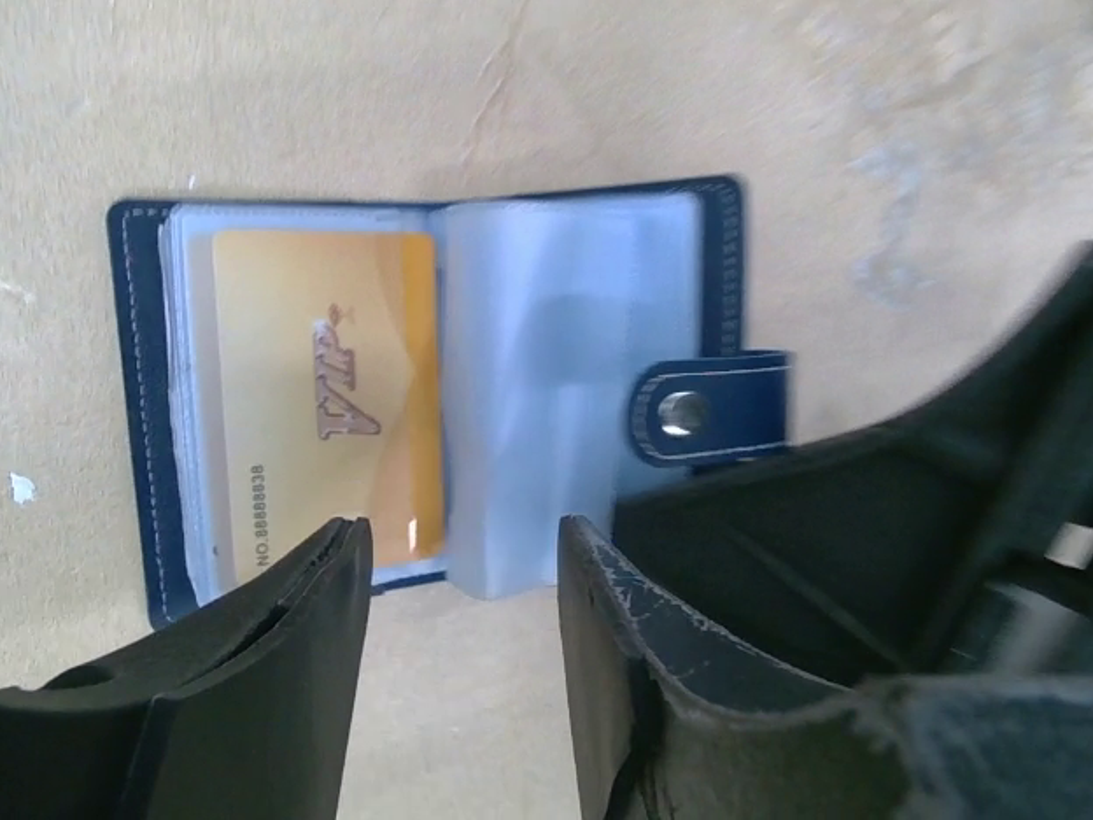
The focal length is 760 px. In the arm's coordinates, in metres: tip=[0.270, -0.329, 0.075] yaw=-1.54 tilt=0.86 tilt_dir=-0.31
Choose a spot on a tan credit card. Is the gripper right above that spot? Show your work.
Tan credit card: at (328, 346)
Spot straight below the gripper: (399, 496)
Error right in the image ≈ -0.018 m
Error up in the image ≈ 0.039 m
Image right, in the arm's axes = (cos(yaw), sin(yaw)) = (cos(-1.54), sin(-1.54)) = (0.031, -1.000)
Image up, in the arm's axes = (-sin(yaw), cos(yaw)) = (1.000, 0.031)
Move = error right × image right + error up × image up = -0.018 × (0.031, -1.000) + 0.039 × (1.000, 0.031) = (0.038, 0.019) m
New position = tip + move = (0.270, -0.329) + (0.038, 0.019) = (0.308, -0.310) m
Length of the move = √(0.038² + 0.019²) = 0.042 m
Lined up (within 0.02 m)? 0.042 ≥ 0.02, so no
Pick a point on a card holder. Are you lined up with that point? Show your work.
Card holder: at (678, 321)
Spot straight below the gripper: (399, 496)
Error right in the image ≈ 0.057 m
Error up in the image ≈ 0.044 m
Image right, in the arm's axes = (cos(yaw), sin(yaw)) = (cos(-1.54), sin(-1.54)) = (0.031, -1.000)
Image up, in the arm's axes = (-sin(yaw), cos(yaw)) = (1.000, 0.031)
Move = error right × image right + error up × image up = 0.057 × (0.031, -1.000) + 0.044 × (1.000, 0.031) = (0.046, -0.056) m
New position = tip + move = (0.270, -0.329) + (0.046, -0.056) = (0.316, -0.385) m
Length of the move = √(0.046² + (-0.056)²) = 0.072 m
Lined up (within 0.02 m)? 0.072 ≥ 0.02, so no
